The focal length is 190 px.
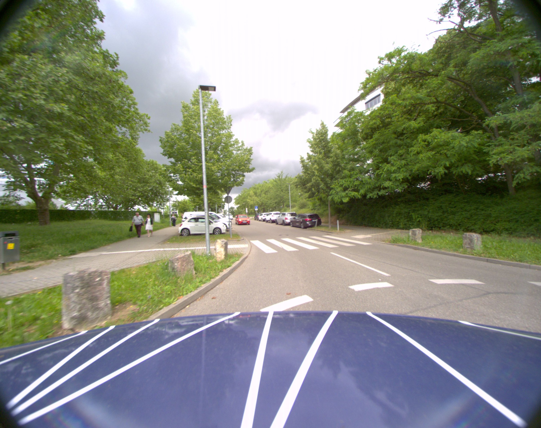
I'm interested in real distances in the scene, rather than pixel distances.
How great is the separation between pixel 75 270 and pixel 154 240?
6.82m

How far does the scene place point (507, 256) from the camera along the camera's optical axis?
19.9 feet

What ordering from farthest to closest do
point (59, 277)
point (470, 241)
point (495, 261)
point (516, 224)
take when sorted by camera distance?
point (516, 224)
point (470, 241)
point (495, 261)
point (59, 277)

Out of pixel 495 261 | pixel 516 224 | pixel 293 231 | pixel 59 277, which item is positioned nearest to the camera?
pixel 59 277

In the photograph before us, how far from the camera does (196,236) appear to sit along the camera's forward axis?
48.3 ft

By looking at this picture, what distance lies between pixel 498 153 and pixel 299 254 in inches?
328

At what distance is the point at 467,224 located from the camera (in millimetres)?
9954

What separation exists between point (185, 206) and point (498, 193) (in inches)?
2056

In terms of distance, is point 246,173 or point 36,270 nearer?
point 36,270

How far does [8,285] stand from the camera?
4698 mm

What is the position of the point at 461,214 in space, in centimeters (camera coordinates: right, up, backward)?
(1025, 7, -1022)

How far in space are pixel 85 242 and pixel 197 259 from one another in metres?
9.49

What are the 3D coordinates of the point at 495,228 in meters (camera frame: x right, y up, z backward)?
(10.77, -0.57, -9.12)

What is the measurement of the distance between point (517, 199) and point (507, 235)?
2694 millimetres

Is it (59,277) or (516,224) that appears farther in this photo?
(516,224)

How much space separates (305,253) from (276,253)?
4.12 feet

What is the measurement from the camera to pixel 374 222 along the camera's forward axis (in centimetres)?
1535

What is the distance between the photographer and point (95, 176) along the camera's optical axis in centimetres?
2148

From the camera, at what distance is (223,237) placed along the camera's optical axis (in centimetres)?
1306

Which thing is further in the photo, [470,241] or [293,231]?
[293,231]

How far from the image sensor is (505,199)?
9.91 meters

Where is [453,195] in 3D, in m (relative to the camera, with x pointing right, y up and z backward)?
(11.36, 1.29, -11.87)

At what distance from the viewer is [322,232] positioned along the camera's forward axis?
49.8 ft
